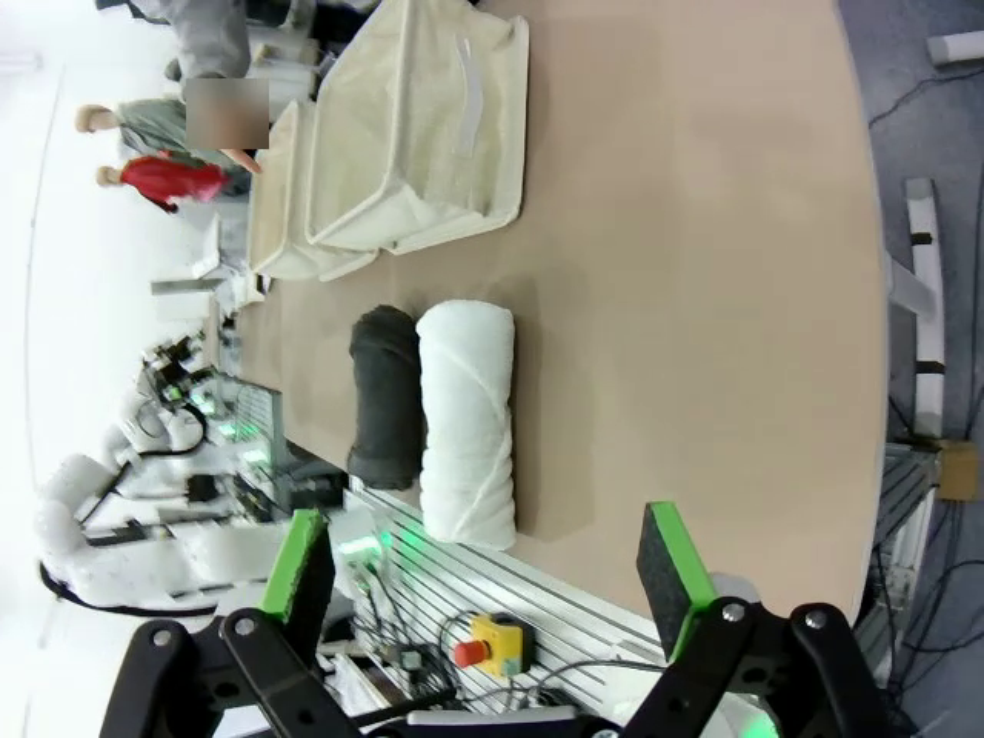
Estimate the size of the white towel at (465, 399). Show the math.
True span ≈ 20.4 cm
Opposite edges: (465, 302), (465, 543)
Apparent span = 543 - 302 = 241 px
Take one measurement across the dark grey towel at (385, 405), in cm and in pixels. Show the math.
True span ≈ 20.6 cm
Opposite edges: (385, 488), (387, 306)
Apparent span = √((387 - 385)² + (488 - 306)²) = 182 px
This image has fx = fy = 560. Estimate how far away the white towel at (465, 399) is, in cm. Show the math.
Distance from the camera = focal length × true span / apparent span = 560 × 20.4 / 241 = 47.4 cm
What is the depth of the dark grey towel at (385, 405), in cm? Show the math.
Distance from the camera = focal length × true span / apparent span = 560 × 20.6 / 182 = 63.4 cm
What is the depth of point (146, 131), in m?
2.141
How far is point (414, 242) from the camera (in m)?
0.637
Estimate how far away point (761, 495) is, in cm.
30.3
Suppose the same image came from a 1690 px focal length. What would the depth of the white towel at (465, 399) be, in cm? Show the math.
Distance from the camera = focal length × true span / apparent span = 1690 × 20.4 / 241 = 143.1 cm
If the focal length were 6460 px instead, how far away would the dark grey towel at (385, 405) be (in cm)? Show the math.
Distance from the camera = focal length × true span / apparent span = 6460 × 20.6 / 182 = 731.2 cm
